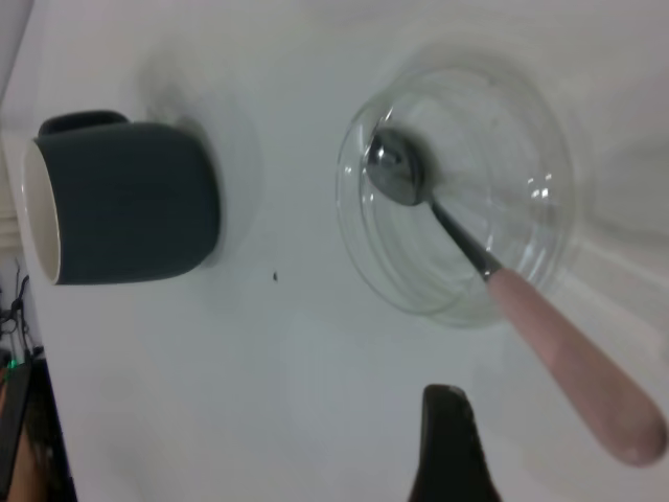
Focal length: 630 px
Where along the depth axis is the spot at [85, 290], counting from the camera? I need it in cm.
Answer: 64.4 centimetres.
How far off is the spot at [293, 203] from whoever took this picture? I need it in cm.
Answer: 30.3 centimetres.
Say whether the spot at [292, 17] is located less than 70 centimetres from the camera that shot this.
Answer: Yep.
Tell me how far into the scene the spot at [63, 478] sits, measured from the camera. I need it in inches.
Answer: 50.9 inches.
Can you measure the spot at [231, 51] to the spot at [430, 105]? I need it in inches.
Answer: 5.7 inches.
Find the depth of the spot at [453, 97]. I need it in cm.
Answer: 21.4 centimetres.
